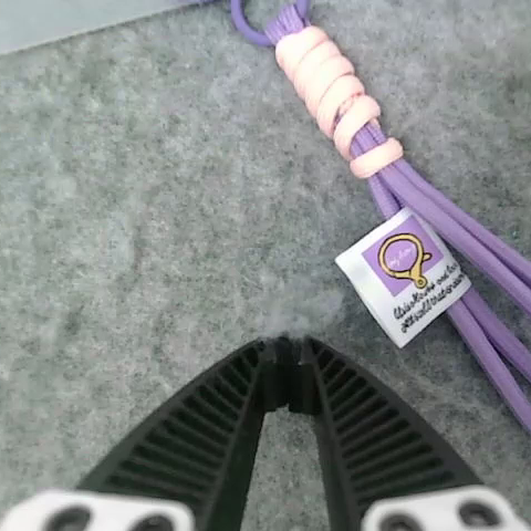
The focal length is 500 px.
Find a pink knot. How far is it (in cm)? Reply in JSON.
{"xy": [331, 77], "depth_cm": 13.7}
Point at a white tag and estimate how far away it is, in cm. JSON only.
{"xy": [403, 278], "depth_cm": 13.0}
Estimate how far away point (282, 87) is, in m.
0.144
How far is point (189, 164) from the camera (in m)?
0.140
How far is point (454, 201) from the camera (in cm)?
14.1
